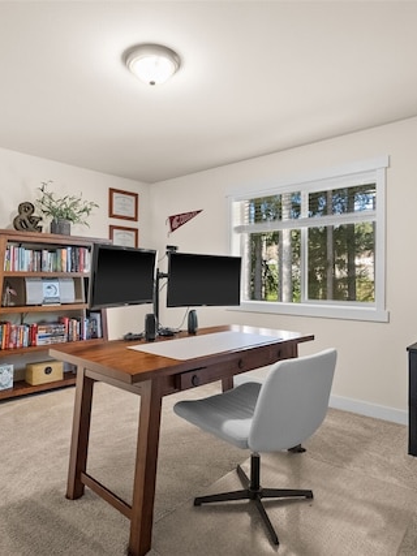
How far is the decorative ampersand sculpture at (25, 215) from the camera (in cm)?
363.7
